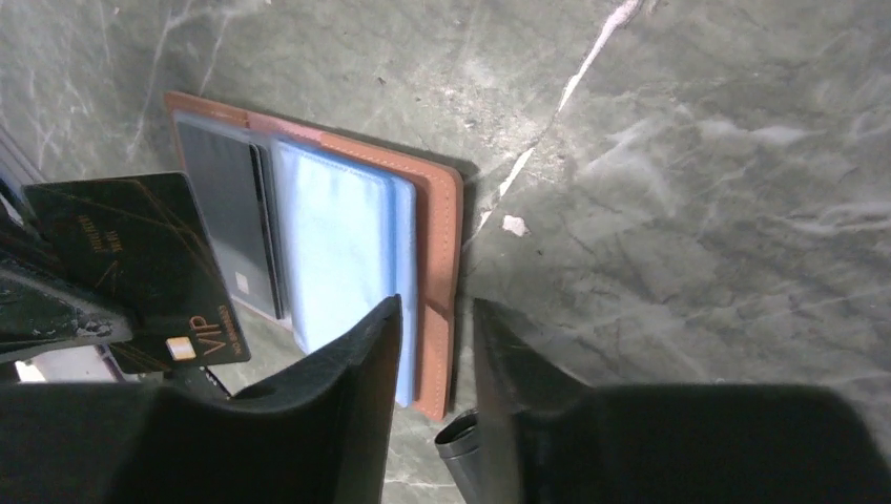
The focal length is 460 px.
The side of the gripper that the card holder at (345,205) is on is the left.
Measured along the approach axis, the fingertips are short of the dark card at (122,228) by 2.7 cm.
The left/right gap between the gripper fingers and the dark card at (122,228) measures 11.3 cm left.
